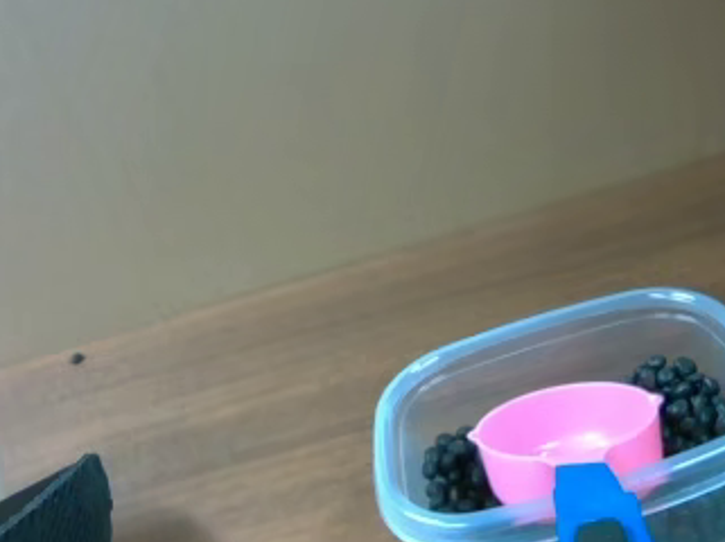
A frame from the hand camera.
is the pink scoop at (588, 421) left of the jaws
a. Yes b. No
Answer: b
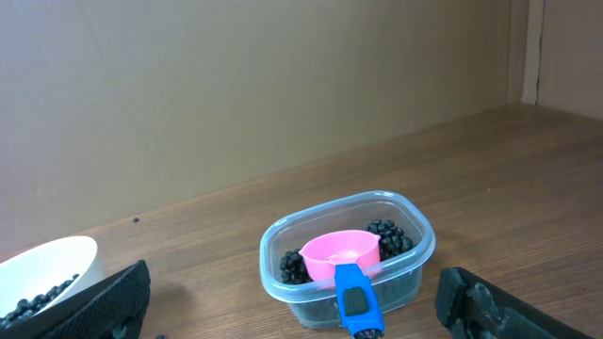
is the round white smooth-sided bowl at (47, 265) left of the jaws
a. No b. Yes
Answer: b
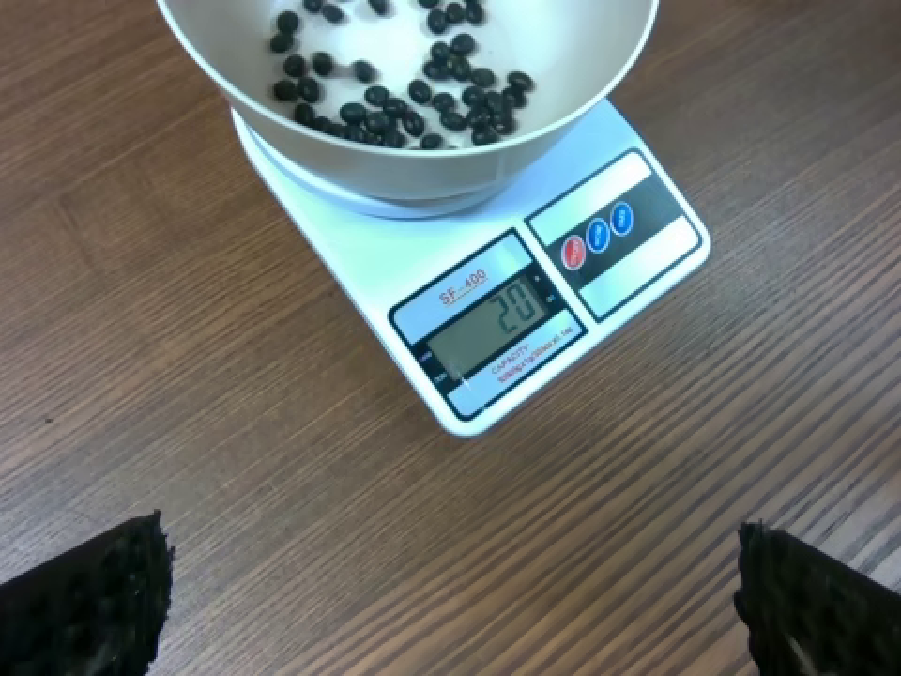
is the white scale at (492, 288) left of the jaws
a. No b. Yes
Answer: a
